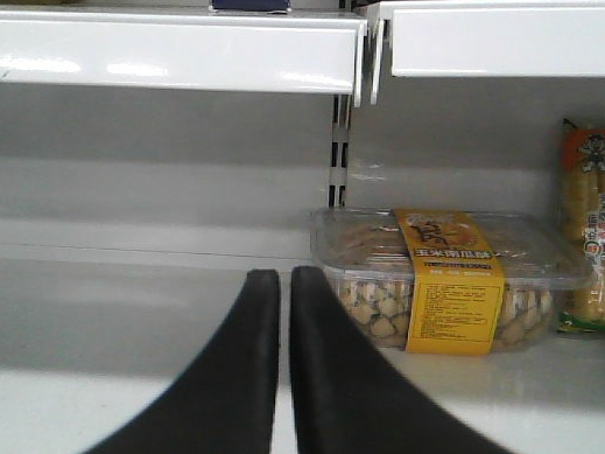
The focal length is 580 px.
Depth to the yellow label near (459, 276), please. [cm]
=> 47.4cm
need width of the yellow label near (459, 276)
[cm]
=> 7.1cm
